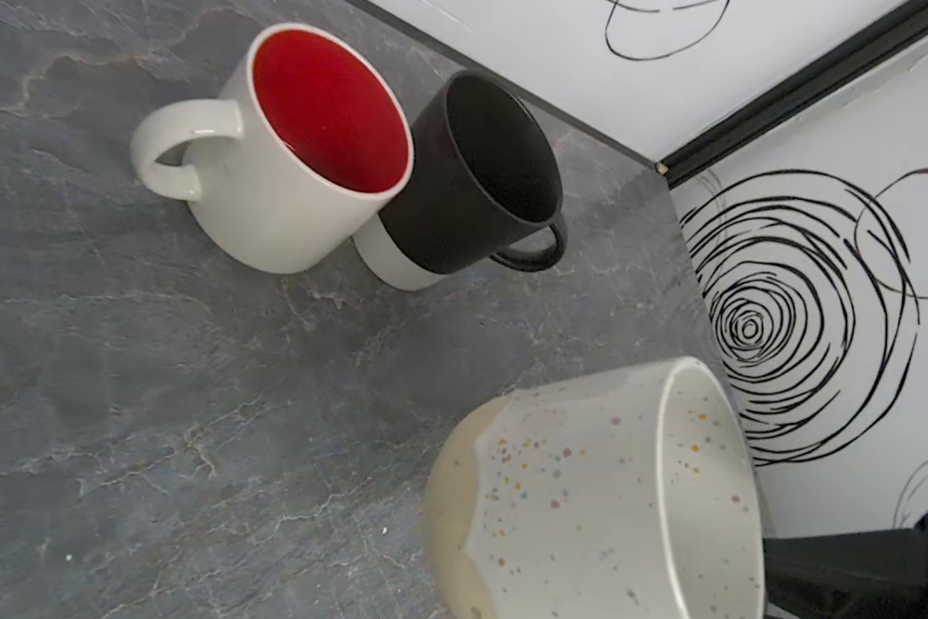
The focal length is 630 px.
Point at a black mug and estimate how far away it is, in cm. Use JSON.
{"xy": [482, 192], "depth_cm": 30.6}
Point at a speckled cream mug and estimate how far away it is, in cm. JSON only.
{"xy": [594, 535], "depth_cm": 16.9}
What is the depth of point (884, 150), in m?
0.655
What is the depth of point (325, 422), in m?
0.315
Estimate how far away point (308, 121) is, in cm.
32.7
